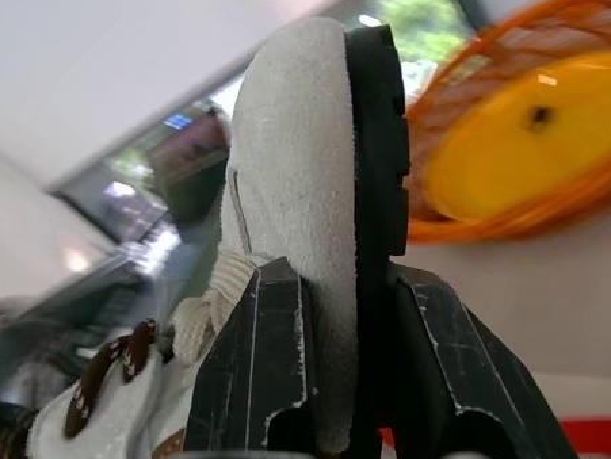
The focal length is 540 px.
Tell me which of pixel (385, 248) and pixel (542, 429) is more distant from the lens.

Pixel (385, 248)

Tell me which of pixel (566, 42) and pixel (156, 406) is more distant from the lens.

Pixel (566, 42)

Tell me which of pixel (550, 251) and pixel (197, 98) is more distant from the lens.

Pixel (197, 98)

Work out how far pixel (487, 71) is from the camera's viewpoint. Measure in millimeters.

465 mm

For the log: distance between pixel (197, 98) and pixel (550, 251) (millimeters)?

747 mm

